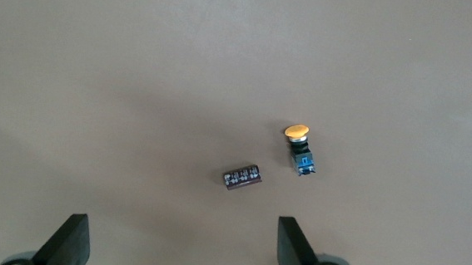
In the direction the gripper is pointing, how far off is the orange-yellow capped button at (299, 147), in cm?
36.7
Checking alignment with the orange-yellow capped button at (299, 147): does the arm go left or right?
right
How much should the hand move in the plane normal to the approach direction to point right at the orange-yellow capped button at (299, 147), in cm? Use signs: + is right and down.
16.7, 5.0
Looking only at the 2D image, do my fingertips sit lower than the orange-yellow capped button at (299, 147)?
yes
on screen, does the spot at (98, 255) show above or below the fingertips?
below
